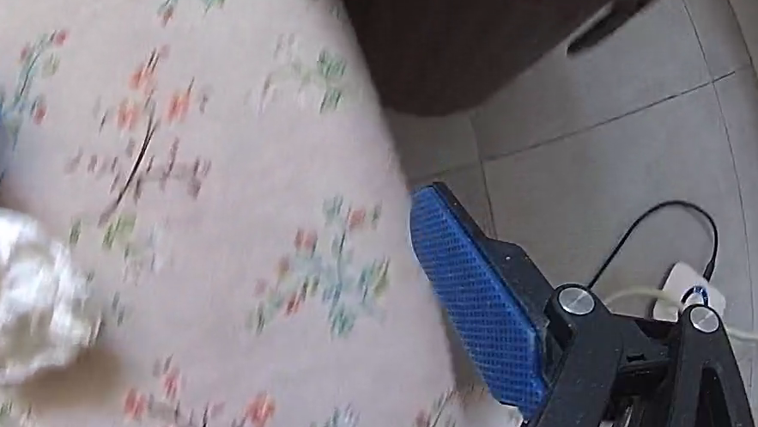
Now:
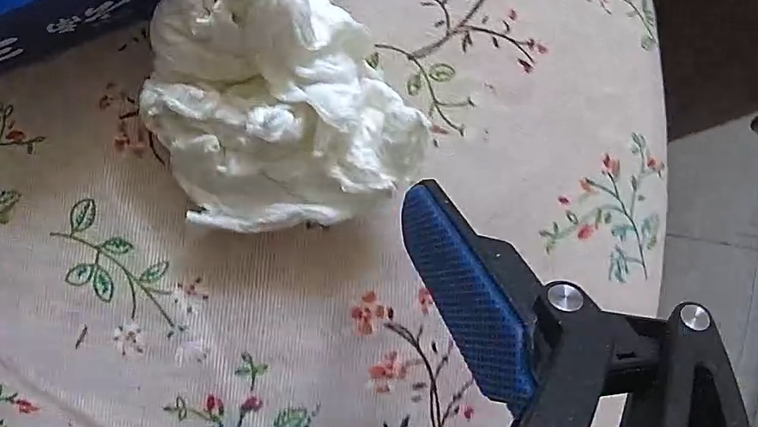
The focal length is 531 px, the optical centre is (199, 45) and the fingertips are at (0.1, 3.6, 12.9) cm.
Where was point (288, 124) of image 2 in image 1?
[7, 317]
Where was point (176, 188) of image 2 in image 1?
out of view
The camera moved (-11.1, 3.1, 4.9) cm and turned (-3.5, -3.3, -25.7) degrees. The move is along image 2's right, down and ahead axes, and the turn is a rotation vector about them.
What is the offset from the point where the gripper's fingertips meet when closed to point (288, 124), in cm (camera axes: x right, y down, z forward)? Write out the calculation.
Match in image 1: (7, 317)
Lens distortion: too large to triangulate
Estimated depth ≈ 11.8 cm
Right of the camera = (x − centre x) × depth / focal length = (288 − 199) × 11.8 / 531 = 2.0 cm
Down from the camera = (y − centre y) × depth / focal length = (124 − 45) × 11.8 / 531 = 1.8 cm
Offset = (right, down, depth) − fingertips = (2.0, 1.8, 11.8) − (0.1, 3.6, 12.9) = (1.9, -1.8, -1.1) cm
Would the fingertips close on that exact spot? no
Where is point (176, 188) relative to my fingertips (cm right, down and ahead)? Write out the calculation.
Match in image 1: out of view, so can't triangulate
Estimated depth ≈ 13.9 cm
Right of the camera = (x − centre x) × depth / focal length = (176 − 199) × 13.9 / 531 = -0.6 cm
Down from the camera = (y − centre y) × depth / focal length = (188 − 45) × 13.9 / 531 = 3.7 cm
Offset = (right, down, depth) − fingertips = (-0.6, 3.7, 13.9) − (0.1, 3.6, 12.9) = (-0.7, 0.1, 1.0) cm
Would the fingertips close on that exact spot? maybe
